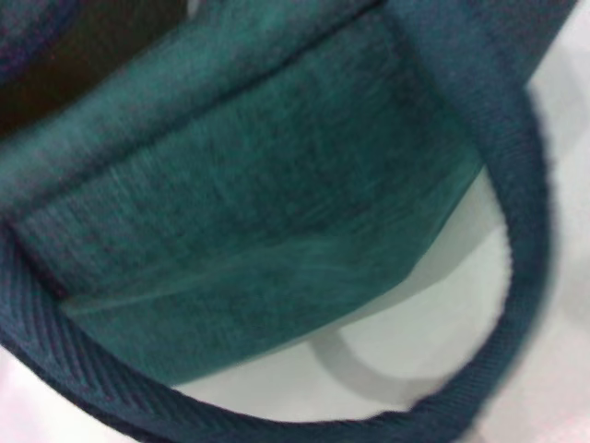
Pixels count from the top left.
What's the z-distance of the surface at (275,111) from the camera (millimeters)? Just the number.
123
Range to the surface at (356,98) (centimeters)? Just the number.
12.7
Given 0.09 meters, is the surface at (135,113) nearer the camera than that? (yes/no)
No
